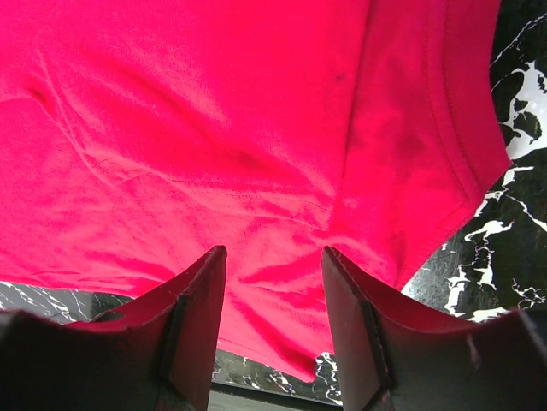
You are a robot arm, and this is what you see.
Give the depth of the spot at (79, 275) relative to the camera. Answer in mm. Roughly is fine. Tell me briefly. About 339mm.
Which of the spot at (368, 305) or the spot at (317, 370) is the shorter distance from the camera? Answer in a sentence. The spot at (368, 305) is nearer the lens.
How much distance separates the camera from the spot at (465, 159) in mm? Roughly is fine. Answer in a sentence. That's 149mm.
